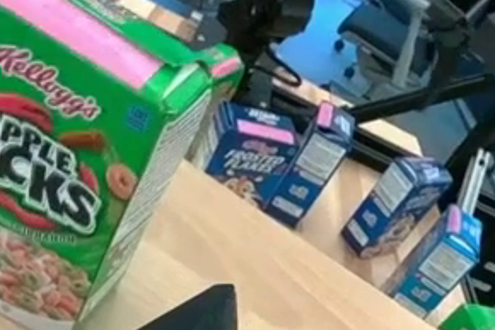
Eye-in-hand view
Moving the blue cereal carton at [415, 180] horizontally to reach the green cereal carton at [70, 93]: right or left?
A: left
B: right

A

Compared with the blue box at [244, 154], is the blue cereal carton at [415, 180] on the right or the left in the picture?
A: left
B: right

B

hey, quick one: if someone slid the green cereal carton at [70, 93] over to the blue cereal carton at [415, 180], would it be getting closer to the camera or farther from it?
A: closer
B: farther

B

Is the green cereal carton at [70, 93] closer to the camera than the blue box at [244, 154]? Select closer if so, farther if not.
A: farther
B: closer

B

